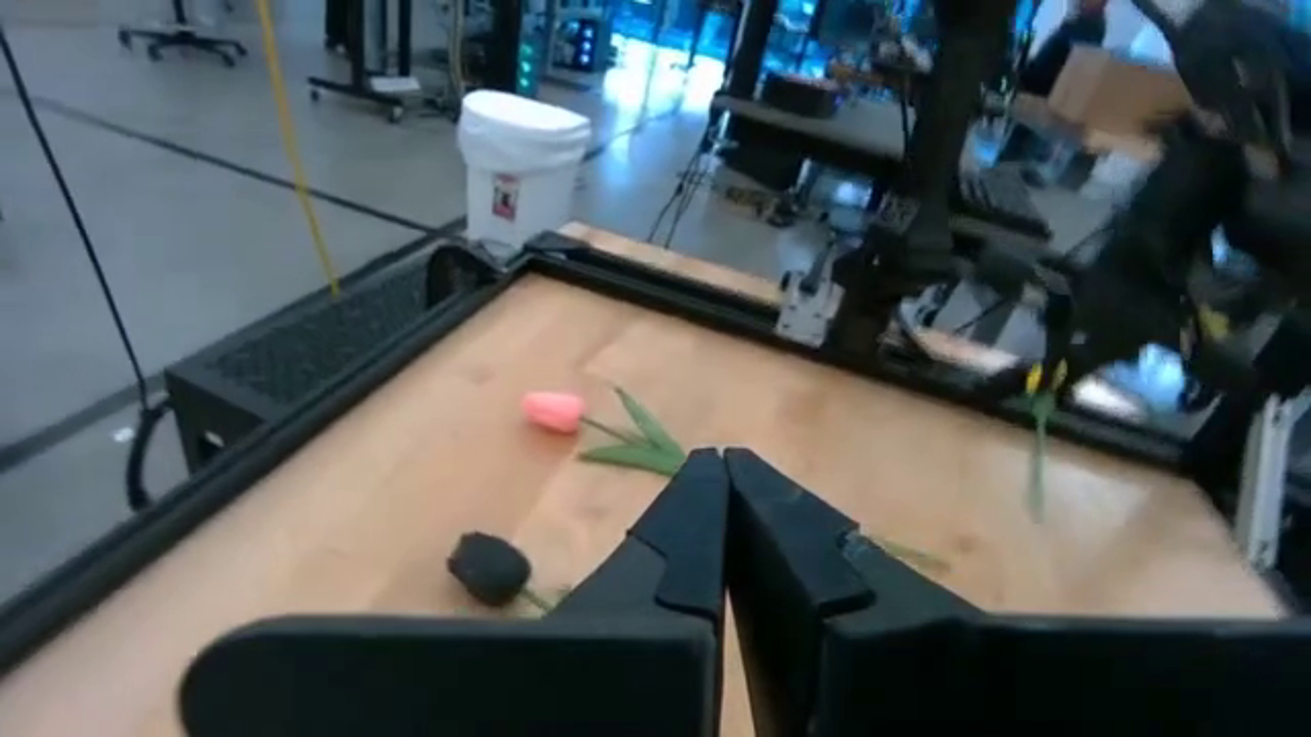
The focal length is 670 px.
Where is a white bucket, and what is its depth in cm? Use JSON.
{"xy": [521, 152], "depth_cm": 232.9}
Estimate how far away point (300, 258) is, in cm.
251.2
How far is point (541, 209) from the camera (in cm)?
250.3
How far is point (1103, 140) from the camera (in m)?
2.11
